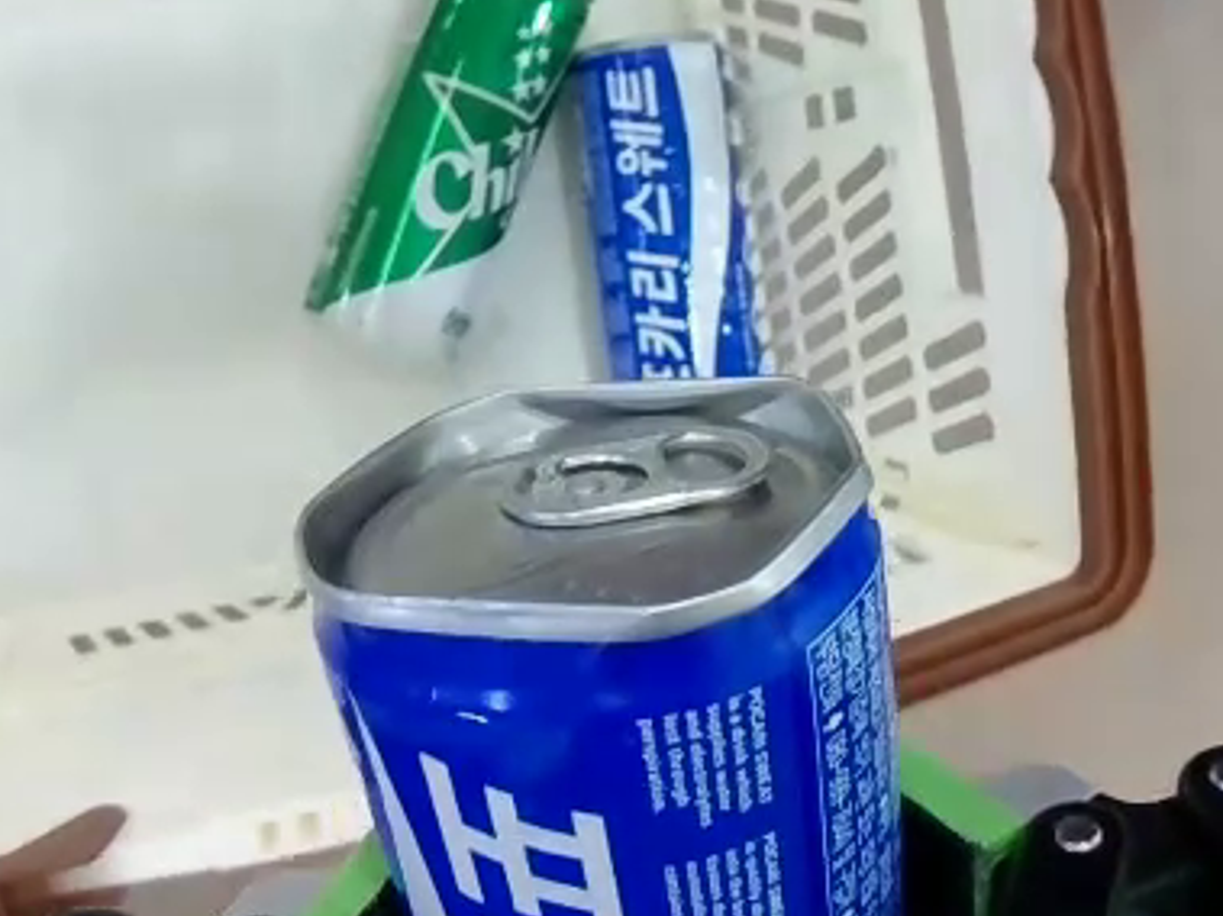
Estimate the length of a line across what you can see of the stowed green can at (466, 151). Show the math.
Physical span ~ 5.0 cm
Endpoints: (378, 116), (525, 175)
Span in pixels = sqrt((525 - 378)**2 + (175 - 116)**2) = 158 px
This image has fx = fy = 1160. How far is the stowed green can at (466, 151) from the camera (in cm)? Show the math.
Distance = focal length * physical span / span in pixels = 1160 * 5.0 / 158 = 36.7 cm
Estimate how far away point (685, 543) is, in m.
0.09
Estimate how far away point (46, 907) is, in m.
0.19
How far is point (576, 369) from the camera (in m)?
0.40
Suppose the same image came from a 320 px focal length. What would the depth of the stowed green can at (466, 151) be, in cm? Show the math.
Distance = focal length * physical span / span in pixels = 320 * 5.0 / 158 = 10.1 cm
